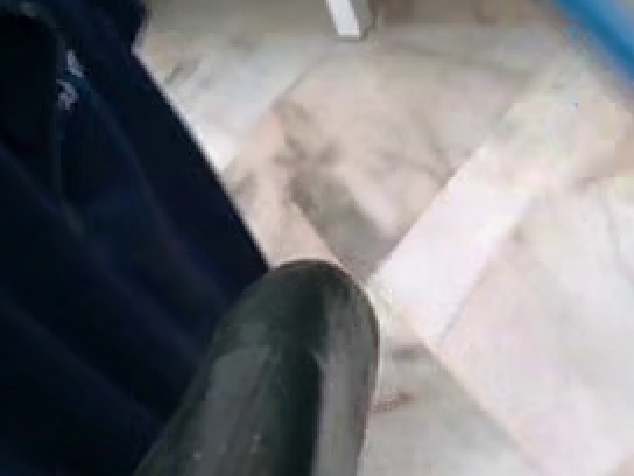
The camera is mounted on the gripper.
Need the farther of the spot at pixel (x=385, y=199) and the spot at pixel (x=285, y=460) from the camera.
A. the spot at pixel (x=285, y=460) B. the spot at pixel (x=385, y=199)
B. the spot at pixel (x=385, y=199)
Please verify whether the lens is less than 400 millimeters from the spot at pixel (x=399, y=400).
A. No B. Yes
A. No
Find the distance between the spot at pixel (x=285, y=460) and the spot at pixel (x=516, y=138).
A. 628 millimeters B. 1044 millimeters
B. 1044 millimeters
